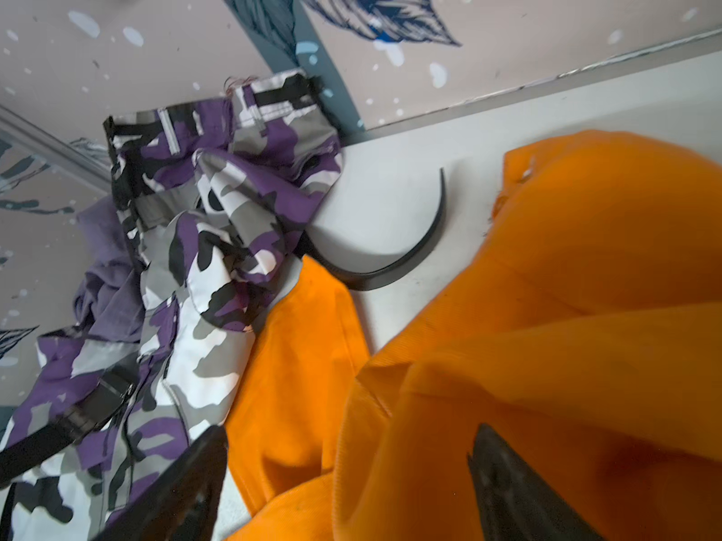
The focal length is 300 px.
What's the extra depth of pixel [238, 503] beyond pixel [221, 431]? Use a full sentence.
Seen from the camera, pixel [238, 503] lies further off than pixel [221, 431] by about 20.5 cm.
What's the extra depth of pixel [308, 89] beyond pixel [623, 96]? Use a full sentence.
Seen from the camera, pixel [308, 89] lies further off than pixel [623, 96] by about 10.8 cm.
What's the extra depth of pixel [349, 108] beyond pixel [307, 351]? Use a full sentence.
Seen from the camera, pixel [349, 108] lies further off than pixel [307, 351] by about 10.4 cm.
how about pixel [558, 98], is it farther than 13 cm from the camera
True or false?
true
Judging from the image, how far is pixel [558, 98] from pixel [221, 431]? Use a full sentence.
In the real scene, pixel [558, 98] and pixel [221, 431] are separated by 37.9 cm, point to point.
